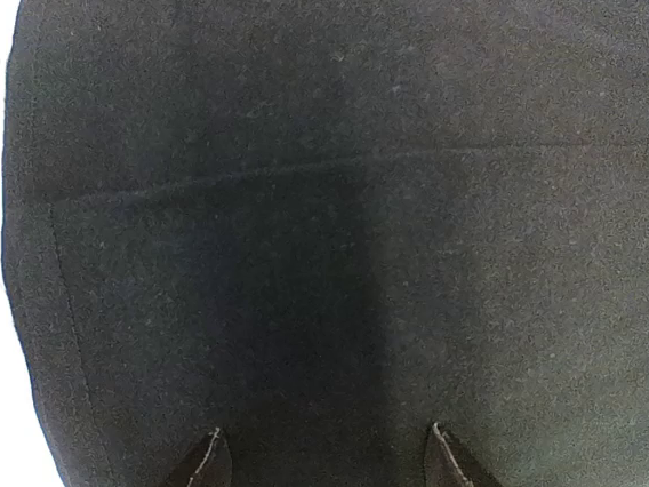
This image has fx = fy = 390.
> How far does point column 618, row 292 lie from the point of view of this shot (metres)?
Roughly 0.087 meters
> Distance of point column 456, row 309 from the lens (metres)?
Roughly 0.090 meters
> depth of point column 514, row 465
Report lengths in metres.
Roughly 0.089 meters
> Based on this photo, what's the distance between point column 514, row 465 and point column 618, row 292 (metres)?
Roughly 0.058 meters
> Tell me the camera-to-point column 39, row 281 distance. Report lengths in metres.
Roughly 0.094 meters
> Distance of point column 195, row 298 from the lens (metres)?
Roughly 0.092 meters
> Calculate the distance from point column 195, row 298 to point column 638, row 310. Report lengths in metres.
Roughly 0.125 meters
